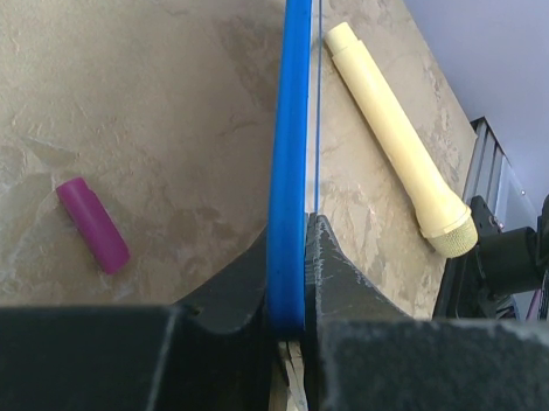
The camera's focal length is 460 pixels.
- Estimate the actual length of the purple marker cap seen at 92,221. [centimeters] Digits only.
= 4.1
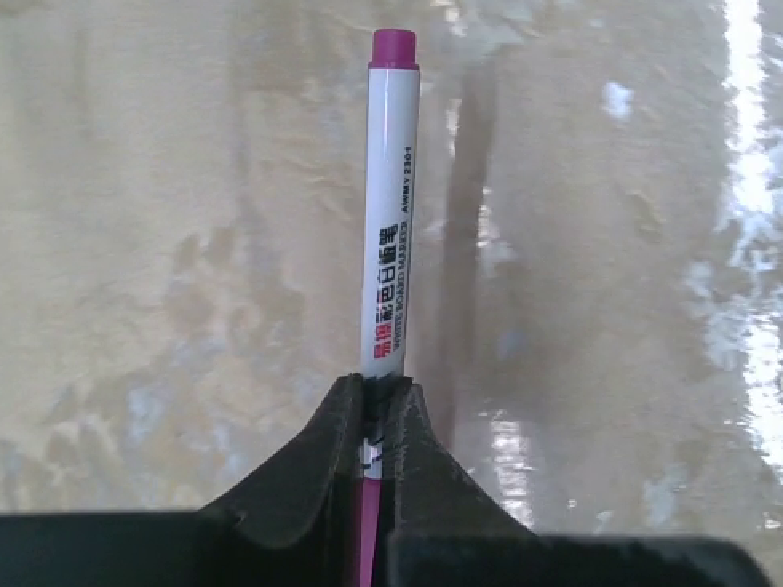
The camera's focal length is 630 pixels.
- Estimate the actual length of the white marker seen at 392,67. [centimeters] Digits only.
= 7.4
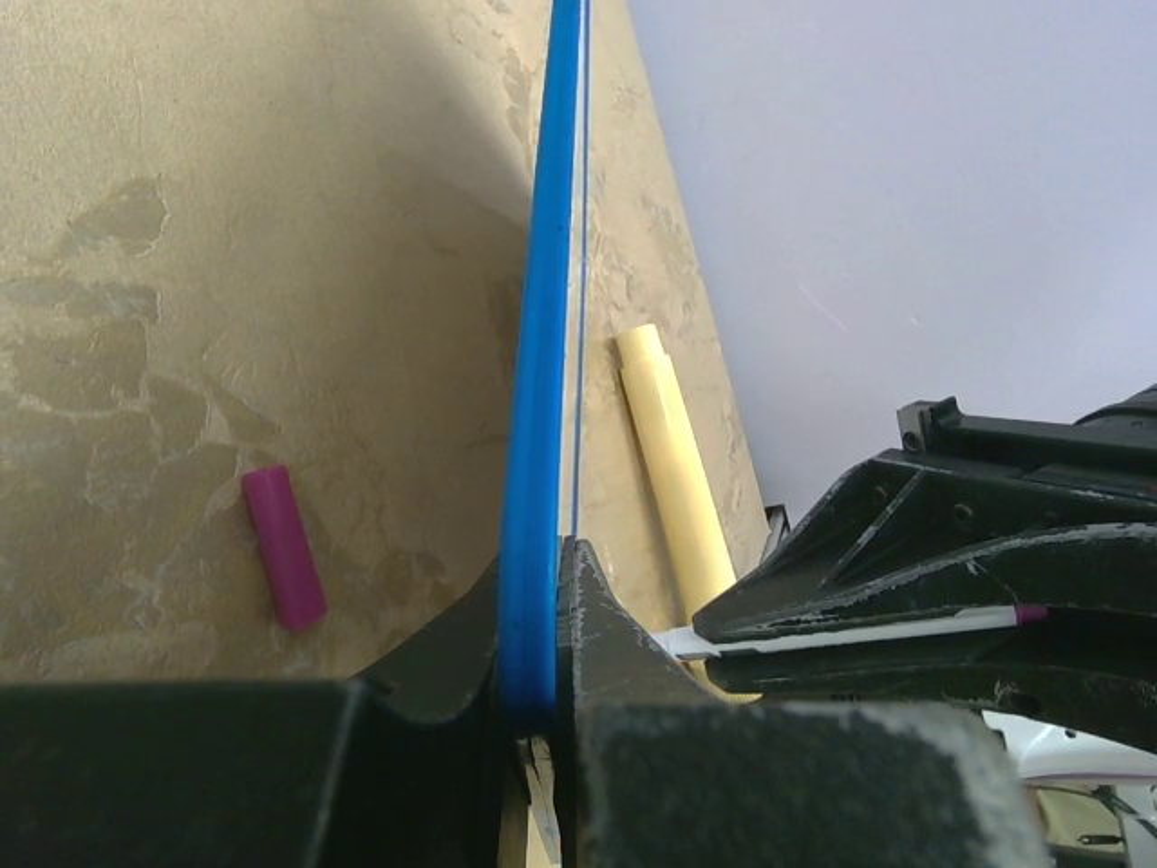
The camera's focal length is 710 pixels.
- Estimate the actual length of the purple cap seen at 295,583. [centimeters] Digits only.
= 4.2
